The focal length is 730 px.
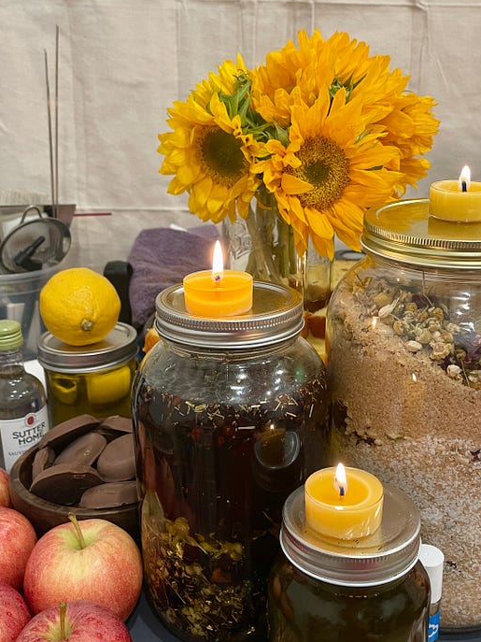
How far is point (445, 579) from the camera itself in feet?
2.08

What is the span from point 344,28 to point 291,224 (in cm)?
68

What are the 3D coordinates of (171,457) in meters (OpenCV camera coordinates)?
(-0.06, 0.11, 0.60)

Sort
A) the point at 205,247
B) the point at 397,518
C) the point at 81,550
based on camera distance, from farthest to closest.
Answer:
the point at 205,247 → the point at 81,550 → the point at 397,518

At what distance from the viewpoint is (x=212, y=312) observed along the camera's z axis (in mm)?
580

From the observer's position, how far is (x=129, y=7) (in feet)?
3.88

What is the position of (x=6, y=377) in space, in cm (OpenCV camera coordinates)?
(-28, 7, 88)

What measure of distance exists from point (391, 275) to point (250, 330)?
5.5 inches

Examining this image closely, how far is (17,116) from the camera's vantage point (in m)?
1.24

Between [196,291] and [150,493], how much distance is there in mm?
183

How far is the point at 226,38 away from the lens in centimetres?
120

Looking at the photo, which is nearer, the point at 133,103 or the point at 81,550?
the point at 81,550

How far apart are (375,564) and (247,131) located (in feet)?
1.27

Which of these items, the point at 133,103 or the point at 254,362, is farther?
the point at 133,103

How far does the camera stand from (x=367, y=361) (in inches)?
23.6

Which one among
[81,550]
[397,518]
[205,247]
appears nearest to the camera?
[397,518]

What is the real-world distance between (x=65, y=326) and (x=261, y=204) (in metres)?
0.32

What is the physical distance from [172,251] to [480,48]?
1.99 ft

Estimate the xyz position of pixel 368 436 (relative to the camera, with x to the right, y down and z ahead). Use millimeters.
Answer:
(110, 99, 623)

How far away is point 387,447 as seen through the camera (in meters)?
0.61

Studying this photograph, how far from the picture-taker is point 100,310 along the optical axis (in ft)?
2.97

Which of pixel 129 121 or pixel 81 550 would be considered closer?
pixel 81 550

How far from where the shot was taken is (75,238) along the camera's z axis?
1320mm
